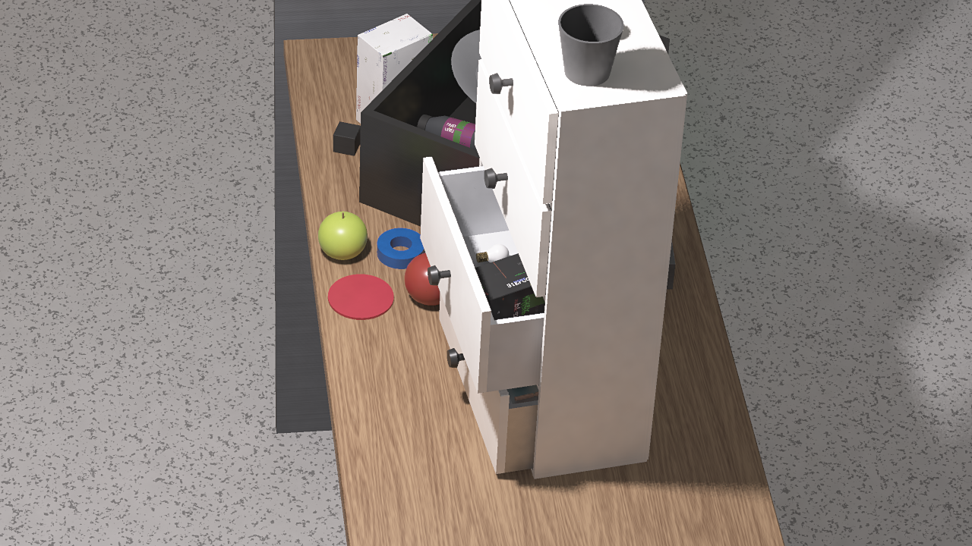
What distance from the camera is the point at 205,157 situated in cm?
613.3

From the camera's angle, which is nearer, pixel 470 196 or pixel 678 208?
pixel 470 196

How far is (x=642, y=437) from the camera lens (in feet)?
13.813

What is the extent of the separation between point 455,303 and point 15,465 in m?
1.564

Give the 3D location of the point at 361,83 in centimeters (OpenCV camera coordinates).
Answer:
(-18.9, -28.7, 471.8)

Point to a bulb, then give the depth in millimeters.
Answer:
[493, 254], 4266 millimeters

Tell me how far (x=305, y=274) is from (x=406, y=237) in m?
0.798

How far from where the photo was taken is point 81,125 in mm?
6191

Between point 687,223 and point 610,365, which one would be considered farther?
point 687,223

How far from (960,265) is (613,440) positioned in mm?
1945

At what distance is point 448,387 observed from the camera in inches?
170.78

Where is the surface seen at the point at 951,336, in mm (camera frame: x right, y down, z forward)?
(868, 118, 5828)

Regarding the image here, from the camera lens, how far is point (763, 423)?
5.630 meters

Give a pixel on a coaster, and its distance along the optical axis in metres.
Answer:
[361, 296], 4.466 metres

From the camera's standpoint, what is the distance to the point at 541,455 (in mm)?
4182

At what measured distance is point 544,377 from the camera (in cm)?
408.6

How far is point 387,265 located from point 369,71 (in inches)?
13.19

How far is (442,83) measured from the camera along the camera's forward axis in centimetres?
471.6

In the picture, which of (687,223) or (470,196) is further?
(687,223)
